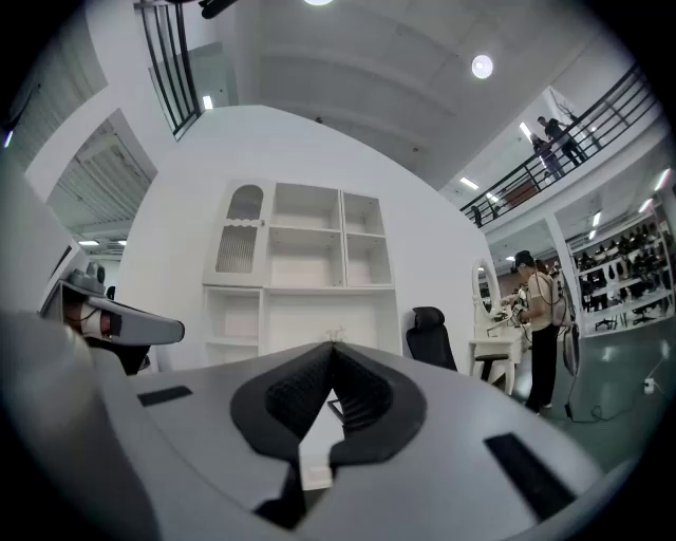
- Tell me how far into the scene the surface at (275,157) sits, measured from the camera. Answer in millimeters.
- 1220 millimeters
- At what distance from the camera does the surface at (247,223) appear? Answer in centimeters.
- 74.9 centimeters
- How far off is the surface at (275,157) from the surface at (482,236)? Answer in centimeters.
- 281.4 centimeters
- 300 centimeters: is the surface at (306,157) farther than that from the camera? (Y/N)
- N
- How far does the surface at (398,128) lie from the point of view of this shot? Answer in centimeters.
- 329.9 centimeters
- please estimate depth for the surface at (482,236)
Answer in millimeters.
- 1847 millimeters
